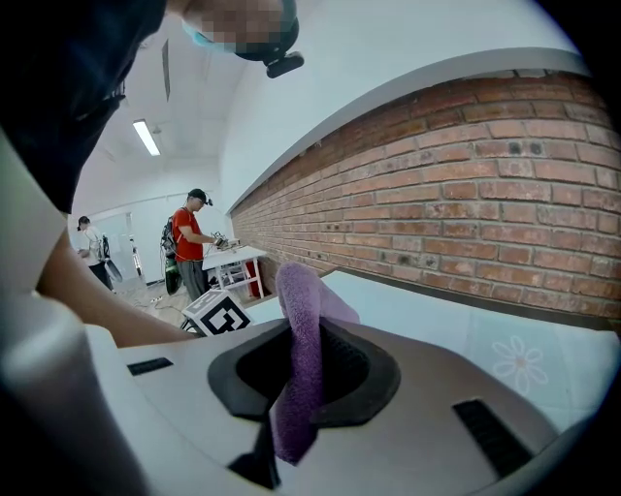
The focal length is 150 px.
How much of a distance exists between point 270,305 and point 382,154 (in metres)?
0.701

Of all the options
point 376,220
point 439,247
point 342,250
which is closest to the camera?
point 439,247

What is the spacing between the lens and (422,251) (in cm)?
43.2

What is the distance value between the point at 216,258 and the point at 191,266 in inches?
12.32

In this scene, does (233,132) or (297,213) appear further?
(233,132)

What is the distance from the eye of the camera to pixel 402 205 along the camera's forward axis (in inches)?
18.35

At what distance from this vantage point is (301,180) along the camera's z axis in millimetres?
917

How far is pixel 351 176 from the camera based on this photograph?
2.014ft

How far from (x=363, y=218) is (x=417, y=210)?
22.9cm

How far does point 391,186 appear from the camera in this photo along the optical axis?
1.579 ft

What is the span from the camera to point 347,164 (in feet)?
2.010

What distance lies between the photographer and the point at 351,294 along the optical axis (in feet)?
1.604

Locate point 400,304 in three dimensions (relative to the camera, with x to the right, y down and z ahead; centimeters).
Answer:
(27.9, 18.5, 37.7)

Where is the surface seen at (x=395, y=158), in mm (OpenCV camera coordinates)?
(322, -312, 442)

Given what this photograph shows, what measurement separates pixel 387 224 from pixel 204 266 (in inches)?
53.08

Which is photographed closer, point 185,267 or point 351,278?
point 351,278

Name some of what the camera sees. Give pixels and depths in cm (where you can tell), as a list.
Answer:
- ceiling strip light [147,139]
- red shirt [191,253]: 127.7 cm
- small white table [234,259]: 124.3 cm

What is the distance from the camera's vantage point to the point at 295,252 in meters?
1.151
